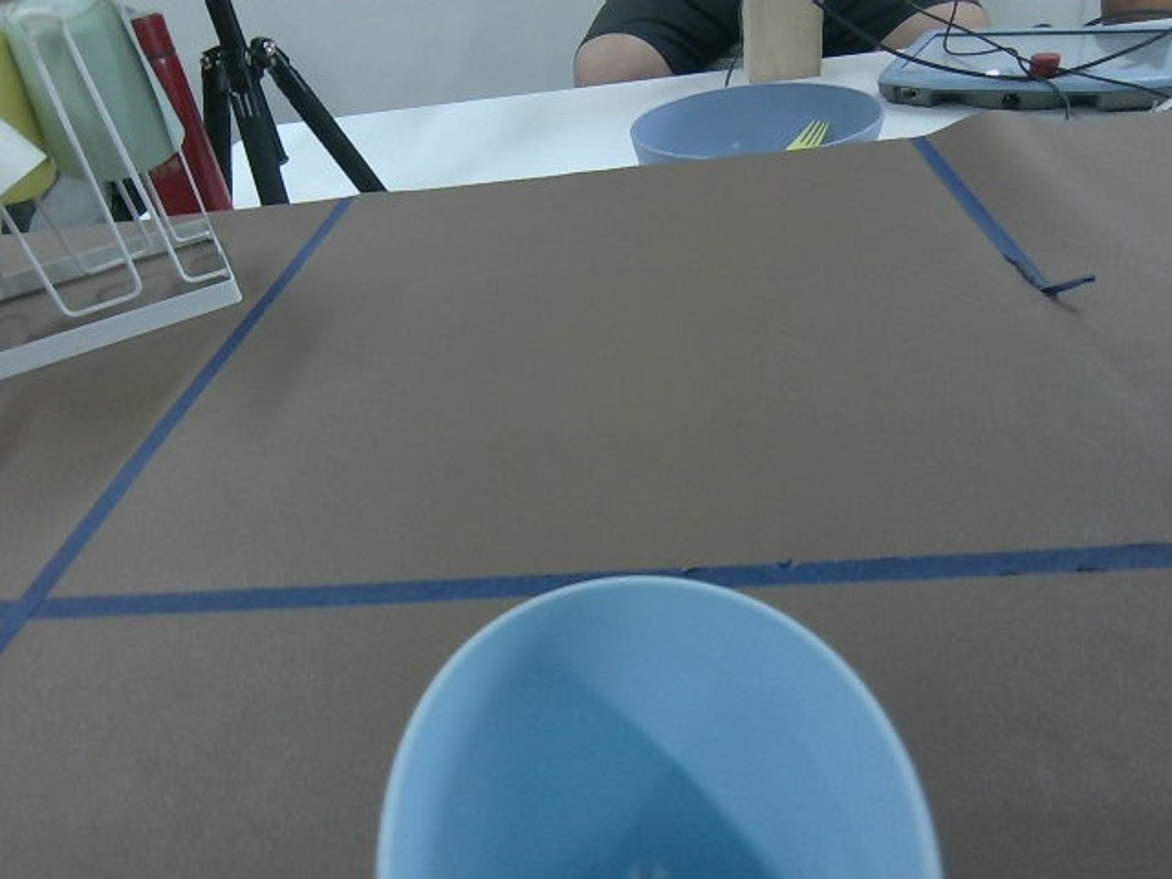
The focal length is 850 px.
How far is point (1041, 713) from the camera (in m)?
0.219
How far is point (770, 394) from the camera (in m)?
0.350
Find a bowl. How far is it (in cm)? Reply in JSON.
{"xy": [742, 119], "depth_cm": 74.3}
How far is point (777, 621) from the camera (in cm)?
16.1
